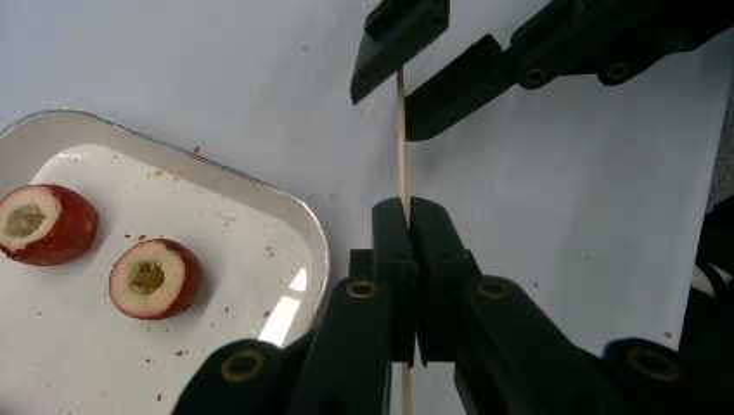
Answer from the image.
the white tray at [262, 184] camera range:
0.141 meters.
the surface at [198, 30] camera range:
0.188 meters.
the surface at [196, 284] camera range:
0.139 meters.
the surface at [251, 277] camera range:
0.148 meters.
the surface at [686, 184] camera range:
0.154 meters.
